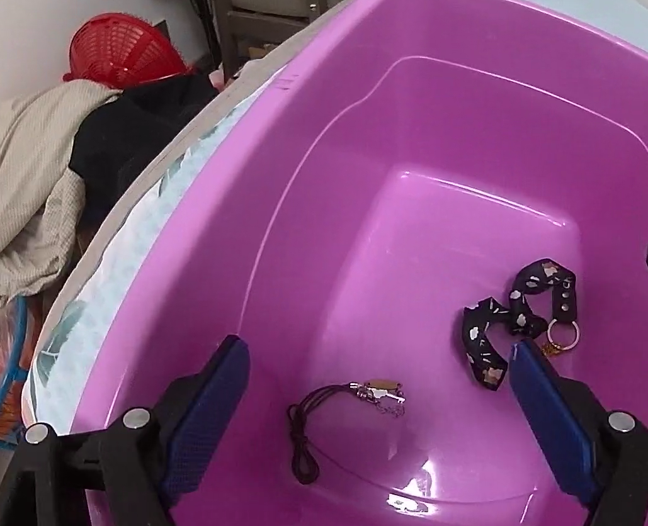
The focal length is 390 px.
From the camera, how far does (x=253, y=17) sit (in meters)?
0.767

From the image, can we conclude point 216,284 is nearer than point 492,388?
Yes

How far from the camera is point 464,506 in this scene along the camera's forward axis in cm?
22.2

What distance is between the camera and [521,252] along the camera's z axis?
0.310 metres

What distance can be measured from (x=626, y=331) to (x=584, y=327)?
6.0 cm

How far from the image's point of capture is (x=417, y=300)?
29.7 cm

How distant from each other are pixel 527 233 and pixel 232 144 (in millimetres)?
288

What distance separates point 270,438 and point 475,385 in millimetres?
152

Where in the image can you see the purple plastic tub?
(443, 26)

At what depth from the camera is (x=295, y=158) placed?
0.168 m

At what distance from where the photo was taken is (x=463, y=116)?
0.290 meters

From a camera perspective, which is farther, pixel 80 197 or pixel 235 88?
pixel 80 197

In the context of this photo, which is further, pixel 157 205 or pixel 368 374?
pixel 157 205

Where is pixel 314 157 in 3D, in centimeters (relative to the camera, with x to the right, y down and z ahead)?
(-0.5, -5.3, 18.9)

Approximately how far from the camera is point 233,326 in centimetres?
15.6

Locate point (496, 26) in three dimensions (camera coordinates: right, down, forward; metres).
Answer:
(0.118, -0.169, 0.217)

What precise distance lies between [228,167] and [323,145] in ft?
0.256

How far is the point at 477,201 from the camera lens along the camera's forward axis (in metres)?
0.337
